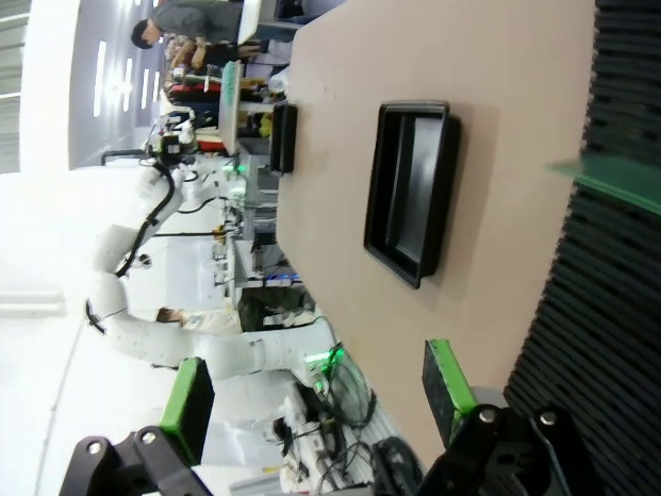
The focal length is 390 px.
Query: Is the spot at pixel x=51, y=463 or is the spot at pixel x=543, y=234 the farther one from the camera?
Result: The spot at pixel x=51, y=463
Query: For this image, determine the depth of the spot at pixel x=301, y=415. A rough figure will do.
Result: Approximately 1.2 meters
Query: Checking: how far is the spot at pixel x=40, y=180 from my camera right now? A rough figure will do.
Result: Approximately 3.3 meters
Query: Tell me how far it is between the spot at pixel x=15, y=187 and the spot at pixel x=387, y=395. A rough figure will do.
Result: Approximately 4.5 meters
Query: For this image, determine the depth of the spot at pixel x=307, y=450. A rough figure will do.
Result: Approximately 1.2 meters
